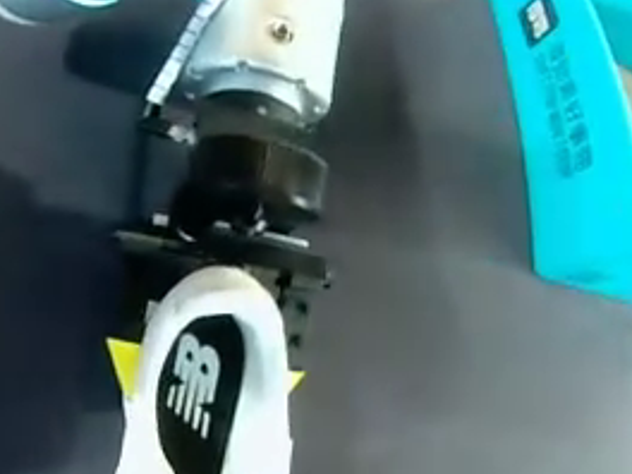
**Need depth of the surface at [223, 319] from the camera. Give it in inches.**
Around 11.7 in.

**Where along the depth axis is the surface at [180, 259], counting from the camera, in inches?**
Around 11.2 in.

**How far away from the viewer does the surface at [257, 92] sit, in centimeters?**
Around 28.5 cm.

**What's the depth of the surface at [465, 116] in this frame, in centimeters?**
Around 47.1 cm.

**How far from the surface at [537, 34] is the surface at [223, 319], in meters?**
Around 0.433 m.

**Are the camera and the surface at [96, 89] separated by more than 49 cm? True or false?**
False.

